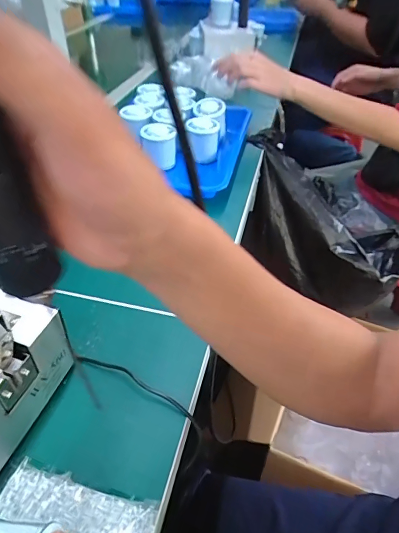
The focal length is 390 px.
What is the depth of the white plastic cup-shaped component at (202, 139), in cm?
64.9
